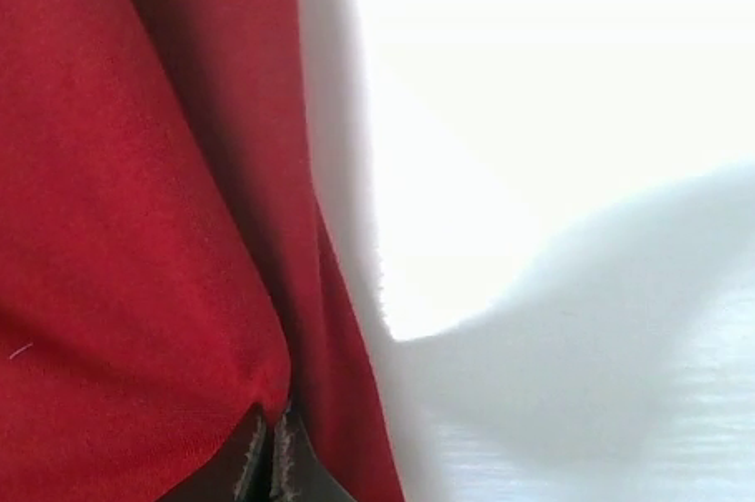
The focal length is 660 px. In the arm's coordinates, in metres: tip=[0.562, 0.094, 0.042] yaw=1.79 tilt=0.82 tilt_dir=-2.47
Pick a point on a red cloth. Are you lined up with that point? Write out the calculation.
Red cloth: pixel (30, 152)
Where the gripper would land, going straight down: (311, 395)
Offset right in the picture ≈ -0.056 m
Offset up in the picture ≈ 0.060 m
Picture right, in the arm's axes = (cos(yaw), sin(yaw)) = (cos(1.79), sin(1.79)) = (-0.217, 0.976)
Picture up, in the arm's axes = (-sin(yaw), cos(yaw)) = (-0.976, -0.217)
Move = offset right · picture right + offset up · picture up = -0.056 · (-0.217, 0.976) + 0.060 · (-0.976, -0.217) = (-0.046, -0.068) m
Goal = tip + move = (0.562, 0.094) + (-0.046, -0.068) = (0.516, 0.026) m
Distance to move = √((-0.046)² + (-0.068)²) = 0.082 m
Lined up (within 0.02 m)? 0.082 ≥ 0.02, so no
